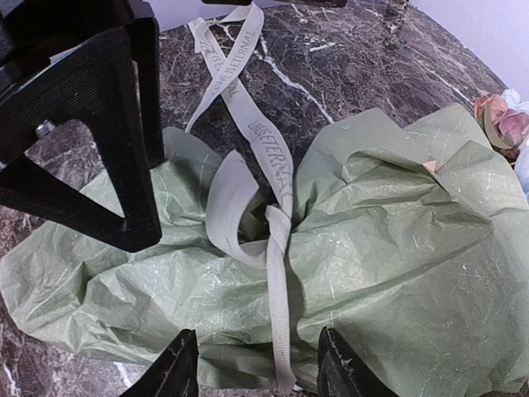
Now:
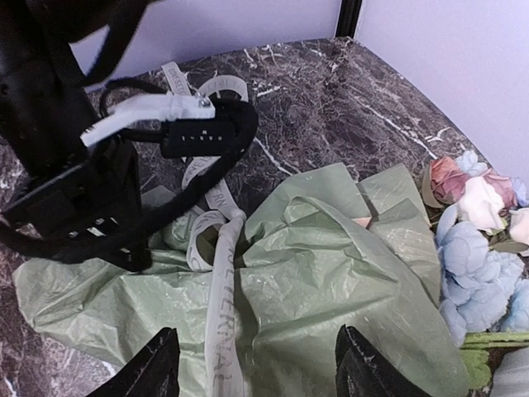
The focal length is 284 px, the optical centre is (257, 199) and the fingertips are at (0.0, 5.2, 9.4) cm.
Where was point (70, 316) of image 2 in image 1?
[65, 315]
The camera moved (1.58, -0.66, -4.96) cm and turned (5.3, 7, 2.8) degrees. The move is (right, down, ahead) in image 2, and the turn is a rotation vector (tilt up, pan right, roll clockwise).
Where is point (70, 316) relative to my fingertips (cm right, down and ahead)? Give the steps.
Match in image 1: (65, 315)
Lens distortion: too large to triangulate
Depth ≈ 14.7 cm
Right of the camera ≈ -12.2 cm
Down from the camera ≈ 7.7 cm
Offset = (right, down, depth) − fingertips = (-12.2, 7.7, 14.7) − (0.0, 5.2, 9.4) = (-12.2, 2.5, 5.3) cm
Between the fingers? no
